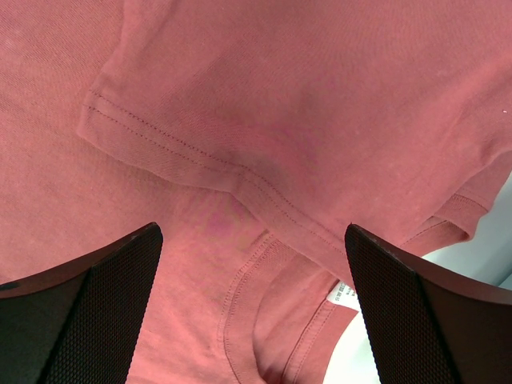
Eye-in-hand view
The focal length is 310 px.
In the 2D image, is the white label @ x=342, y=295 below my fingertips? yes
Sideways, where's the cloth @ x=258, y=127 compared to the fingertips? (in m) 0.003 meters right
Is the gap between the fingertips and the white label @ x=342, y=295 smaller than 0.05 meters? no
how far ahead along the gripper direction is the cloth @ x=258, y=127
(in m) 0.045 meters
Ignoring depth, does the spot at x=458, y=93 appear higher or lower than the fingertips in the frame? higher
